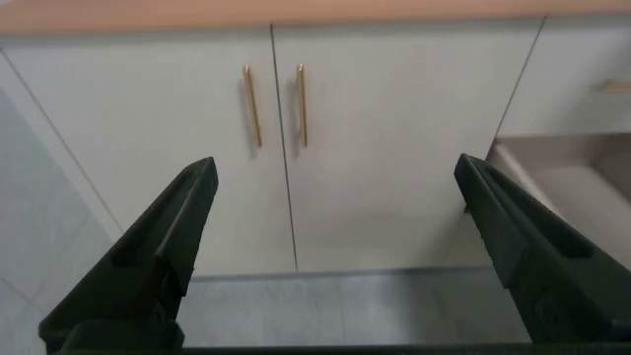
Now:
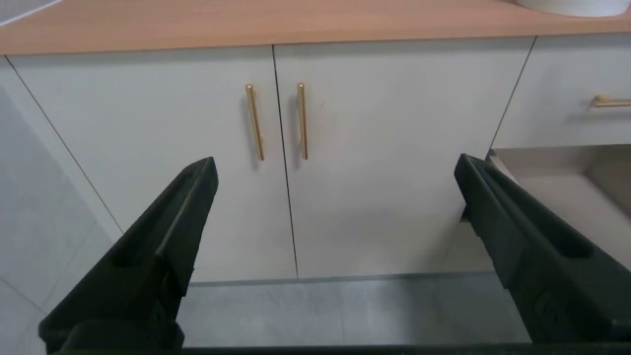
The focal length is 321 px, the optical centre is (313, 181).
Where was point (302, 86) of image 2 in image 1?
[301, 69]
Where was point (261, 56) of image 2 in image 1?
[260, 35]
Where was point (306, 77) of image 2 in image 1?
[305, 59]
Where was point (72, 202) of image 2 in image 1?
[64, 193]
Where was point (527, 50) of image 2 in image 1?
[536, 31]
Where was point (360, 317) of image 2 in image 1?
[361, 312]
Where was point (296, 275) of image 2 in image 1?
[295, 269]
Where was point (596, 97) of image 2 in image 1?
[607, 81]
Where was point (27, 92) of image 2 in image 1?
[15, 76]
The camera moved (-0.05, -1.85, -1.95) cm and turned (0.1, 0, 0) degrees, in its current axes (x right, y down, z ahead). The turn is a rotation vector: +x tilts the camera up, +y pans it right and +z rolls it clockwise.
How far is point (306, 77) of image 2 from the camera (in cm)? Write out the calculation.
Same point in image 1: (305, 59)
Lens distortion: small
Corrected for the turn = (305, 59) rotated by (-0.1, 0, 0) degrees = (305, 60)
Parallax in y = 60 - 77 = -17 px
Pixels from centre = 60 - 181 = -121 px
Depth = (focal length × move down - pixels from centre × move ahead) / parallax = (321 × (-1.85) - (-121) × (-1.95)) / (-17) = (-593.85 - 235.95) / (-17) = -829.8 / (-17) = 48.8 cm
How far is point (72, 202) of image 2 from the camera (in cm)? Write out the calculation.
Same point in image 1: (64, 193)
Lens distortion: small
Corrected for the turn = (64, 193) rotated by (-0.1, 0, 0) degrees = (64, 194)
Parallax in x = 64 - 72 = -8 px, too small to triangulate
Depth by eye ≈ 62.7 cm
